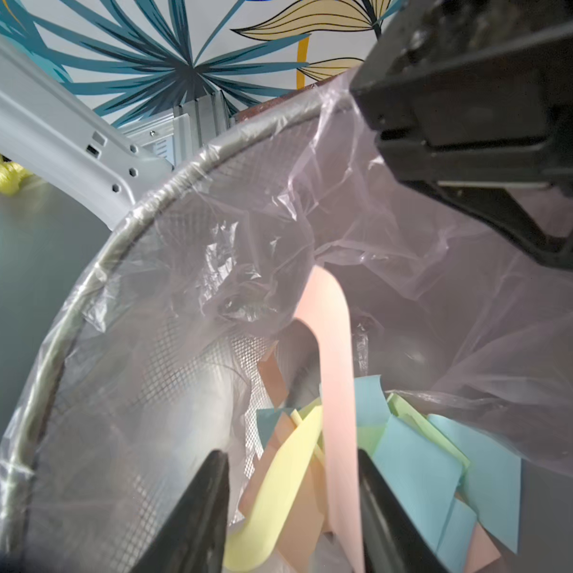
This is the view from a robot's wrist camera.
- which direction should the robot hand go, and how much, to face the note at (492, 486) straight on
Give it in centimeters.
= right 13.0, down 11.2
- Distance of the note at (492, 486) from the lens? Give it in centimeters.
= 20.3
